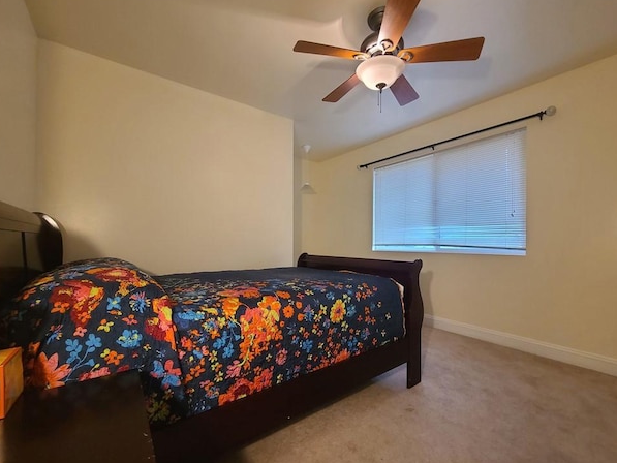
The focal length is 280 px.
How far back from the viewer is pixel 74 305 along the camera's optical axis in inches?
33.1

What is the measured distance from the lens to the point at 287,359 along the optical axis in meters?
1.26

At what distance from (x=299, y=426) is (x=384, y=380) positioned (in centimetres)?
74

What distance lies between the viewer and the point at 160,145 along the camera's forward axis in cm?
248

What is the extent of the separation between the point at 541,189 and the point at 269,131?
2.67 metres

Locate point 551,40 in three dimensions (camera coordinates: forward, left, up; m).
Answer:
(1.91, -1.69, 1.32)

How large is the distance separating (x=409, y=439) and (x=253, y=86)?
2857 millimetres

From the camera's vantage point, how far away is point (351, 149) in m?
4.19

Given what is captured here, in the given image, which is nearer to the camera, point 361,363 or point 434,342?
point 361,363

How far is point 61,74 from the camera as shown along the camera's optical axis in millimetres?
2108

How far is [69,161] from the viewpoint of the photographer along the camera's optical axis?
6.93 feet

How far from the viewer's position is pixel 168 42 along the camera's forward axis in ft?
6.78

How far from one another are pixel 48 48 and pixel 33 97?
43cm

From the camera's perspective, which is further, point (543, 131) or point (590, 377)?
point (543, 131)

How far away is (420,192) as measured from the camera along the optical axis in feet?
10.9

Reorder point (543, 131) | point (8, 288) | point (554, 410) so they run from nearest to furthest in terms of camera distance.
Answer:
point (8, 288), point (554, 410), point (543, 131)

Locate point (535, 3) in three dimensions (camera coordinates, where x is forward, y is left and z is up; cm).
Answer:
(163, -134, 134)

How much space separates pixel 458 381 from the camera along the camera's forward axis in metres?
1.87

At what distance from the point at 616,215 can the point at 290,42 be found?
2689mm

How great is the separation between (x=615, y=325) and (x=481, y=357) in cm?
93

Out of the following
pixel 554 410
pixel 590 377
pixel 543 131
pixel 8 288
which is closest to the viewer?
pixel 8 288

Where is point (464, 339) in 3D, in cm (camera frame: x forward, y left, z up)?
(269, -155, -107)

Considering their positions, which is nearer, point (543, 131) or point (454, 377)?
point (454, 377)
